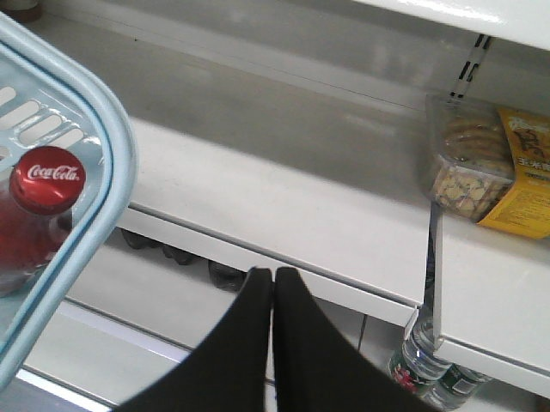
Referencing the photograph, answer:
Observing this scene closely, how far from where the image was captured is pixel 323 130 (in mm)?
616

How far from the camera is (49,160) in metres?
0.208

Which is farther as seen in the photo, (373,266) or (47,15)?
(47,15)

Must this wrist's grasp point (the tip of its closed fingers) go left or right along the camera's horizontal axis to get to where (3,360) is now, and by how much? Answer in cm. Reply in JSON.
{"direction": "left", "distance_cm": 12.2}

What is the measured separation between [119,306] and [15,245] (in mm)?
503

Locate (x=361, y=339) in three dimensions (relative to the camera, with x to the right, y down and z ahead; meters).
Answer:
(0.137, 0.235, 0.685)

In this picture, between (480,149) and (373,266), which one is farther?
(480,149)

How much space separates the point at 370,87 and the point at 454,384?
434 millimetres

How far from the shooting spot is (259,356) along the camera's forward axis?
2.93 inches

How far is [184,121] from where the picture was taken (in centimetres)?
59.3

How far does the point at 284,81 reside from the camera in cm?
70.1

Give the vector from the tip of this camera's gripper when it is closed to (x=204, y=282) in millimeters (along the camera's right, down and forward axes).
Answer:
(-122, 124, 610)

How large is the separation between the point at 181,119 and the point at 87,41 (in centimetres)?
27.6

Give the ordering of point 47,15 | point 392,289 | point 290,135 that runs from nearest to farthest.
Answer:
point 392,289 → point 290,135 → point 47,15

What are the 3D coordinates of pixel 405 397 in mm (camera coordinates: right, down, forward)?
(19, 29, 62)

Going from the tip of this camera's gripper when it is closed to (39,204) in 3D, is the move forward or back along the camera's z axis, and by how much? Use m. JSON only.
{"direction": "forward", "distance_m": 0.083}

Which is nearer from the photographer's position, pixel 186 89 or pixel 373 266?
pixel 373 266

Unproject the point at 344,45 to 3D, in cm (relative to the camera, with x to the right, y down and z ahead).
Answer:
(10.2, -22.2, 63.4)

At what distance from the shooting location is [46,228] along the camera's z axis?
0.719 ft

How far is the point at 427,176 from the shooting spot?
1.682ft

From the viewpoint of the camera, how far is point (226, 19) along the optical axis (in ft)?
2.216

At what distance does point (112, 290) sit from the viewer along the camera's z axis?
70.4 cm

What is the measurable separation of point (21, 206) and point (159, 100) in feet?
1.453

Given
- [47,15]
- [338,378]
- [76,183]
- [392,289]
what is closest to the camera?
[338,378]

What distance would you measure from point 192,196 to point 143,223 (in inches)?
2.41

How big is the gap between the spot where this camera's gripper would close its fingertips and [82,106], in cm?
16.3

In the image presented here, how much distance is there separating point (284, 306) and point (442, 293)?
38.1cm
